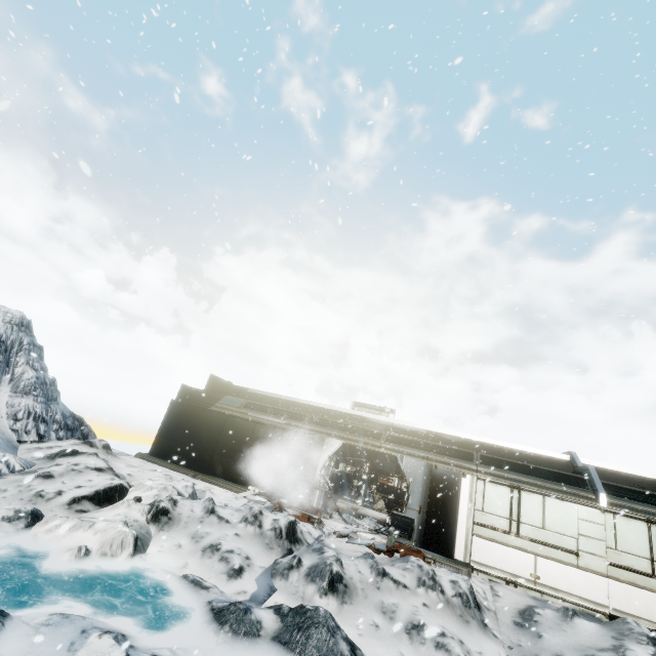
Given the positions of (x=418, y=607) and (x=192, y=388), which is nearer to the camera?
(x=418, y=607)

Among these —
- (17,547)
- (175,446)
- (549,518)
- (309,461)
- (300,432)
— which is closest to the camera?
(17,547)

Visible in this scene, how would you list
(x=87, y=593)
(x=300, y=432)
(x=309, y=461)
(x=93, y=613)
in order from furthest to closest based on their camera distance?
(x=300, y=432) > (x=309, y=461) > (x=87, y=593) > (x=93, y=613)

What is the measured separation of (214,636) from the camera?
5484 mm

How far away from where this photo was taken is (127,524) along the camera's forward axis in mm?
7867

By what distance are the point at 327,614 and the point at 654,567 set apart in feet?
32.9

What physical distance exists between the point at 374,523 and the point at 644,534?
26.7ft

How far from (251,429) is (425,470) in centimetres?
760

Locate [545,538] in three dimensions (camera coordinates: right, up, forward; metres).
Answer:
(6.84, -6.61, 10.30)

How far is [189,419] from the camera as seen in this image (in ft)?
52.6

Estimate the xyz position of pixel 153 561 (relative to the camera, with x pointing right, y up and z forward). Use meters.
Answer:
(-4.00, -5.34, 7.52)

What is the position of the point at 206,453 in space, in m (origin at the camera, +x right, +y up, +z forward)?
(-5.55, -5.74, 14.99)

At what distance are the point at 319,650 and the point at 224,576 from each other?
2.78 metres

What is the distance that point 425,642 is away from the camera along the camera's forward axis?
256 inches

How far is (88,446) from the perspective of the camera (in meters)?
13.1

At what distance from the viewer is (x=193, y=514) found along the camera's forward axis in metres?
9.23

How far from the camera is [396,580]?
791 cm

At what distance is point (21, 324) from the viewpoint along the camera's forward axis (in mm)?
14984

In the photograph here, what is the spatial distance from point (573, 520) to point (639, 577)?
1851 millimetres

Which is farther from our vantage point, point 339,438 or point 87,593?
point 339,438

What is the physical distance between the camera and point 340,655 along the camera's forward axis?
217 inches

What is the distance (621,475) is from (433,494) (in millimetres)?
7417

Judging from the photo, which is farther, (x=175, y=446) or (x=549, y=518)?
(x=175, y=446)
